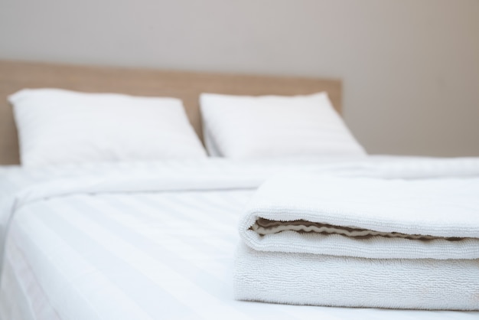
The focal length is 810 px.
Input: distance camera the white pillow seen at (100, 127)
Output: It's roughly 289 cm from the lens.
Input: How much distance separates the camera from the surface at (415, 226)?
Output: It's 159 cm away.
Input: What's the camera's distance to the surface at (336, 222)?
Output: Roughly 159 cm from the viewpoint.
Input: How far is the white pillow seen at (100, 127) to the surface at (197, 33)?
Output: Around 84 cm, point to point.
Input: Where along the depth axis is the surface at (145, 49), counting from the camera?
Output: Approximately 343 cm.
